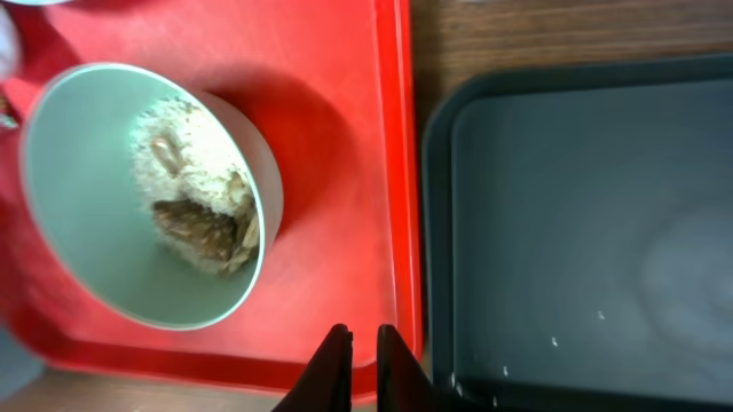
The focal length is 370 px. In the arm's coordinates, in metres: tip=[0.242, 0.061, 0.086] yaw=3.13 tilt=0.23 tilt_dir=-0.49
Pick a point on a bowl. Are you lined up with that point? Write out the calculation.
Bowl: at (93, 219)
Going straight down, the gripper lands at: (400, 228)
Offset right in the picture ~ -0.151 m
Offset up in the picture ~ -0.003 m
Picture right, in the arm's axes = (cos(yaw), sin(yaw)) = (cos(3.13), sin(3.13)) = (-1.000, 0.012)
Picture up, in the arm's axes = (-sin(yaw), cos(yaw)) = (-0.012, -1.000)
Move = offset right * picture right + offset up * picture up = -0.151 * (-1.000, 0.012) + (-0.003) * (-0.012, -1.000) = (0.151, 0.001) m
Goal = tip + move = (0.242, 0.061) + (0.151, 0.001) = (0.393, 0.062) m
Length of the move = sqrt(0.151**2 + 0.001**2) = 0.151 m
Lined up (within 0.02 m)? 0.151 >= 0.02, so no
